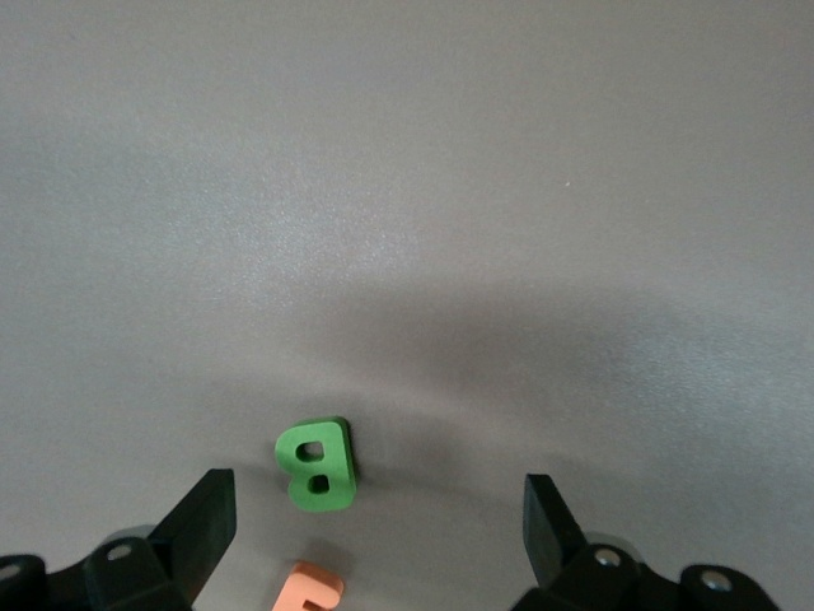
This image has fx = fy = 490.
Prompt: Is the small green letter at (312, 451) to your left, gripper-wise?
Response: Yes

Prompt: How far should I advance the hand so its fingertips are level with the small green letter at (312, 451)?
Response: Approximately 15mm.

